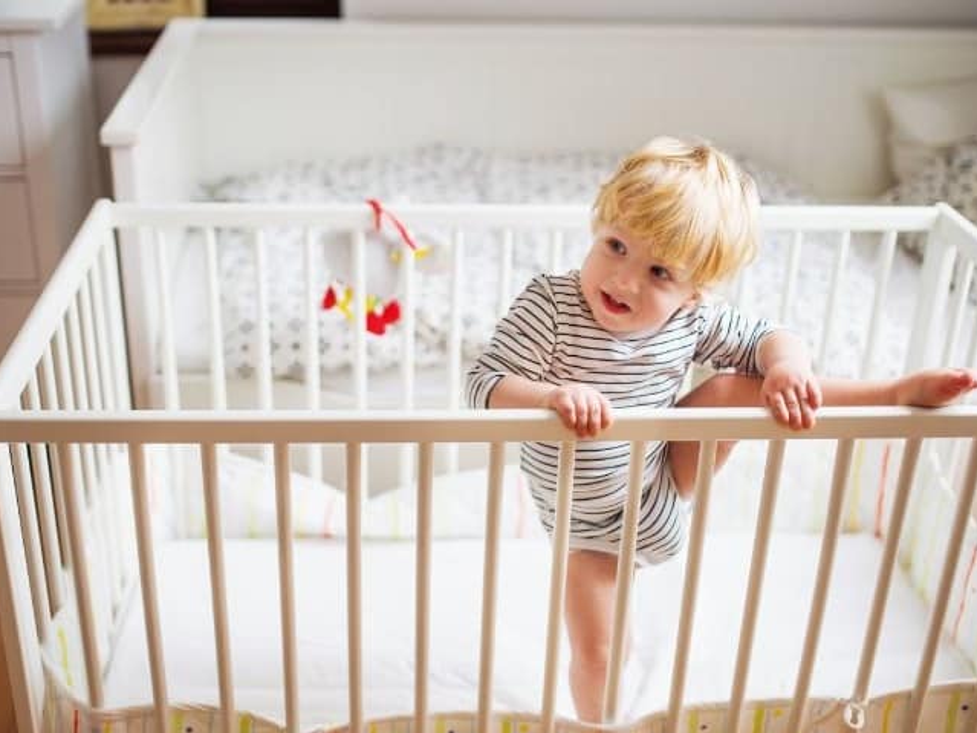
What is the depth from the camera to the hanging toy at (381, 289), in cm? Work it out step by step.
Edge pixels: (380, 201), (325, 311)
True size across the view ~ 17.5 cm
Size in pixels = sqrt((380 - 325)**2 + (311 - 201)**2) = 123 px
Focal length ~ 1270 px
Depth = focal length * true size / size in pixels = 1270 * 17.5 / 123 = 180.7 cm
